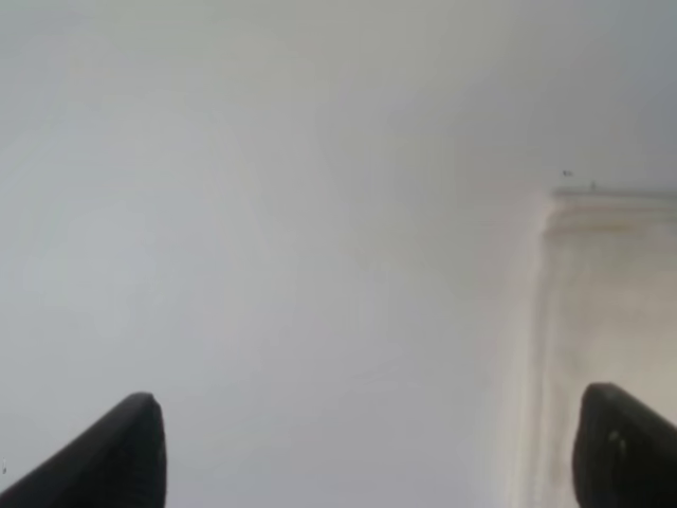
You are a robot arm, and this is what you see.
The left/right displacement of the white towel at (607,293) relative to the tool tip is 3.0 inches right.
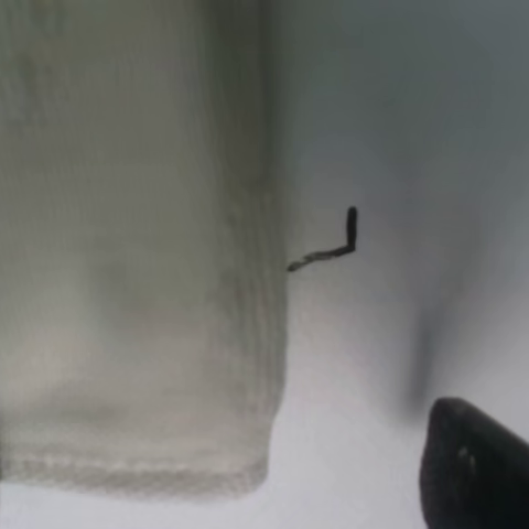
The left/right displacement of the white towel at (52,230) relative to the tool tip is 1.1 inches left.
